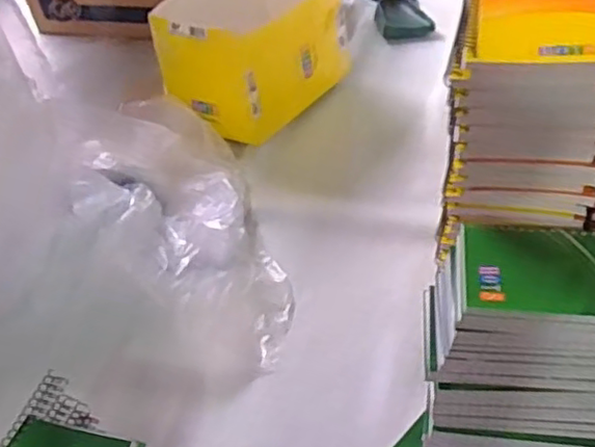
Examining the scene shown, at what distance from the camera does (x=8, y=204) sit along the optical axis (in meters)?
0.55

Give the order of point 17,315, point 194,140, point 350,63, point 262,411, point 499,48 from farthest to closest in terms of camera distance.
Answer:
point 350,63 → point 194,140 → point 17,315 → point 262,411 → point 499,48

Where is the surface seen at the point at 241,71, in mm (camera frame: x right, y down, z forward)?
(-62, -170, 769)

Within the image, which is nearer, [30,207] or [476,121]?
[476,121]

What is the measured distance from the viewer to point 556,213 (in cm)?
42.7

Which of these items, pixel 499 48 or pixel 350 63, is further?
pixel 350 63

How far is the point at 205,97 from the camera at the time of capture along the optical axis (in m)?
0.83

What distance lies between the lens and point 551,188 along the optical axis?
0.42m

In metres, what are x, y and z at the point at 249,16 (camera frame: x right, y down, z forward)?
(-0.063, -0.276, 0.921)

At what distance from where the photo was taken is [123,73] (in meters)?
1.10

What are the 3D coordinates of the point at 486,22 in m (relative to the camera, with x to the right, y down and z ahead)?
(0.118, -0.123, 0.416)

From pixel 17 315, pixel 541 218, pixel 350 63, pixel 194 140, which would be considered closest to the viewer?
pixel 541 218

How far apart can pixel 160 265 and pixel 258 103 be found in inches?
11.58

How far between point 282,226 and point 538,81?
0.39 meters

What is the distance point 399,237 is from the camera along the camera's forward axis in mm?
710

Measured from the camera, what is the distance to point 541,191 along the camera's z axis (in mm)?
420

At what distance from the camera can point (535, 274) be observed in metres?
0.38

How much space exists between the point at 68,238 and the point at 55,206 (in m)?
0.04

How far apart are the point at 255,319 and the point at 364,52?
53.2cm

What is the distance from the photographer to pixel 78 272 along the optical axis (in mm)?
624

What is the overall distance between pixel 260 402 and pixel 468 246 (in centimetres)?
23.8

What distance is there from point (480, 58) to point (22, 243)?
40.3 centimetres
